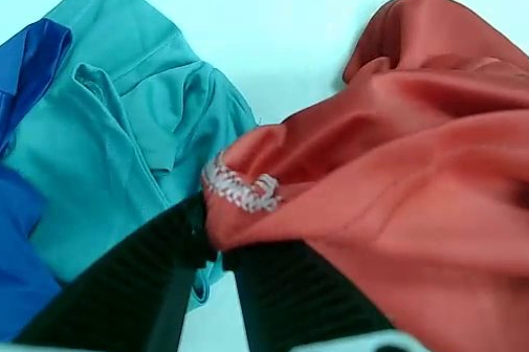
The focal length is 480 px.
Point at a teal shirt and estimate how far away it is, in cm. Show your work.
Location: (133, 114)
Endpoints: (36, 187), (184, 42)
Apparent span = √((184 - 36)² + (187 - 42)²) = 207 px
Real span ≈ 11.8 cm
Distance from the camera = focal length × real span / apparent span = 480 × 11.8 / 207 = 27.4 cm
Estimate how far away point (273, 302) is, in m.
0.09
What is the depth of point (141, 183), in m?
0.24
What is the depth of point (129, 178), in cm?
24.4
